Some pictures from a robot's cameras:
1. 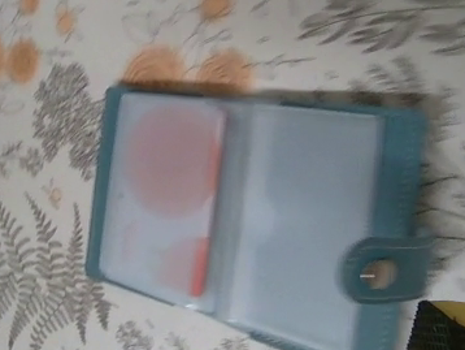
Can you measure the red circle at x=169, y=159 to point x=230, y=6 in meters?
0.079
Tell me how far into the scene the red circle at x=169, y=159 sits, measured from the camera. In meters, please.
0.242
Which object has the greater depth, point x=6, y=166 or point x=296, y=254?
point x=6, y=166
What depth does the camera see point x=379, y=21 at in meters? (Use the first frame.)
0.209
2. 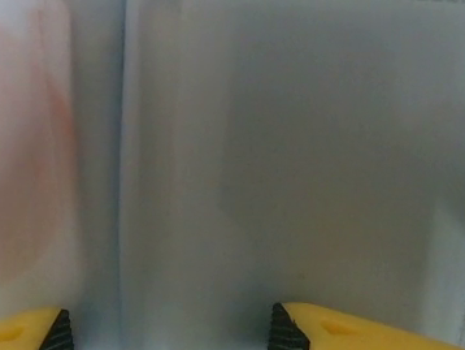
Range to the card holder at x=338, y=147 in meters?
0.088
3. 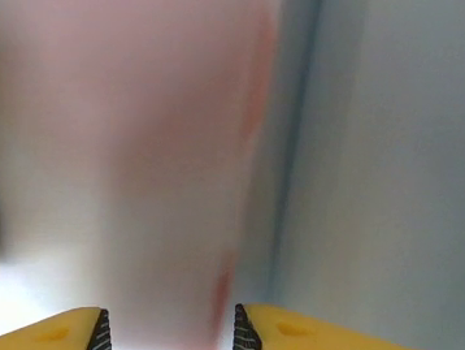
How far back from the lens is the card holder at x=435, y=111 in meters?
0.085
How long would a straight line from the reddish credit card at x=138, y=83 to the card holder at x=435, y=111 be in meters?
0.050
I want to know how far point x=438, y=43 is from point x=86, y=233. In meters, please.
0.071
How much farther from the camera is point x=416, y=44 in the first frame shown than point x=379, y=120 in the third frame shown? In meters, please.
0.115
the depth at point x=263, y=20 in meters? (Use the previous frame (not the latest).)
0.080
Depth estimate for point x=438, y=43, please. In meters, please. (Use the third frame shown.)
0.082
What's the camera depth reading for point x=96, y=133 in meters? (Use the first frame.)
0.278
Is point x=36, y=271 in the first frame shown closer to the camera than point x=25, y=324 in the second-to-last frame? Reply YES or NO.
NO.
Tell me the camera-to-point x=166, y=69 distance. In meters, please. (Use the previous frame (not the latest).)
0.081
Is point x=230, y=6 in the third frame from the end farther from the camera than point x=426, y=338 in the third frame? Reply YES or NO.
YES.
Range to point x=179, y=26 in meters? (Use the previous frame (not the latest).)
0.079
